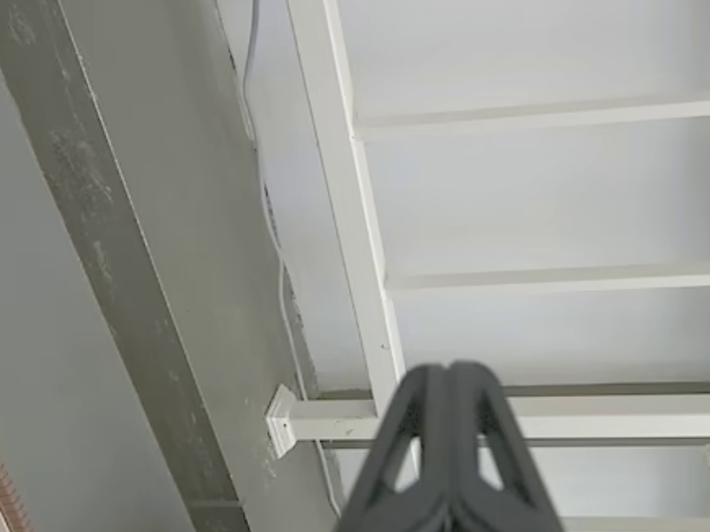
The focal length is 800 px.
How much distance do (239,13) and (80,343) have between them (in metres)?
0.427

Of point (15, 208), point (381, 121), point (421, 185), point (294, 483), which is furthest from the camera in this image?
point (294, 483)

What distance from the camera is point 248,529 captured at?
0.940 meters

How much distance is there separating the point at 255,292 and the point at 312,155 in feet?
0.621

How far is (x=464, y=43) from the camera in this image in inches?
33.69

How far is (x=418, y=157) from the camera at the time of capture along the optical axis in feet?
2.999

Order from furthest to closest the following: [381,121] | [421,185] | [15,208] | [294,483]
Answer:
[294,483], [421,185], [381,121], [15,208]

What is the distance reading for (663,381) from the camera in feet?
3.233

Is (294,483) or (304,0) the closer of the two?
(304,0)

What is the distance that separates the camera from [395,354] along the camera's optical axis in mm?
937

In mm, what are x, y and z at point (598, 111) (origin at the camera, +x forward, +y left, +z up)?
(737, -225, 143)

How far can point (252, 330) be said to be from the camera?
99.1cm

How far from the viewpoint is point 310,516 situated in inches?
44.77

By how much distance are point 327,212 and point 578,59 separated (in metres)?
0.382

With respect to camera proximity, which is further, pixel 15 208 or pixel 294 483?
pixel 294 483

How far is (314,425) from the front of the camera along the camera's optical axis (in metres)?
1.023

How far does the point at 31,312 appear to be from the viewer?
711 millimetres

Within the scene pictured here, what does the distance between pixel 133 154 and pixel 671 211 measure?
1.879 feet

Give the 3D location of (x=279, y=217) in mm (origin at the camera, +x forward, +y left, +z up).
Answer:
(1088, 100, 64)

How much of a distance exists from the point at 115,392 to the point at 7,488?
35.9cm

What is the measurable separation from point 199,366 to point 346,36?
0.381 m

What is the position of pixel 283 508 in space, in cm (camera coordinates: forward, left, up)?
(104.2, 9.6, -32.1)

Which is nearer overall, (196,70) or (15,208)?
(15,208)
